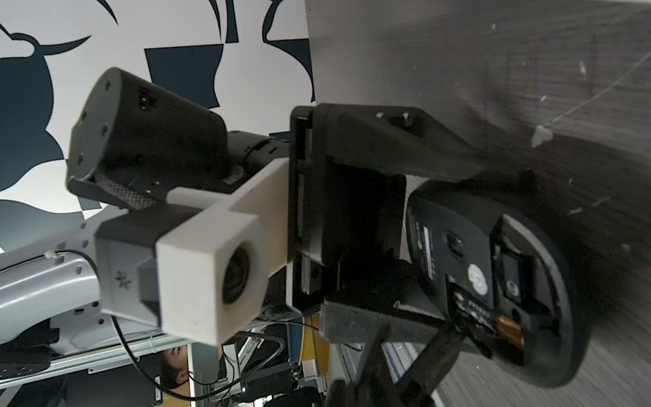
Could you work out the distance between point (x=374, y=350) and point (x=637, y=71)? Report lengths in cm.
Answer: 10.0 cm
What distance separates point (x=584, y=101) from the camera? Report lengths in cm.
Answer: 10.4 cm
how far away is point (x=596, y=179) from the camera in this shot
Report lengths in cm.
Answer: 10.5 cm
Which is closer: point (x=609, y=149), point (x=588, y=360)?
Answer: Point (x=609, y=149)
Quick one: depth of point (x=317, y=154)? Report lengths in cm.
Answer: 16.3 cm
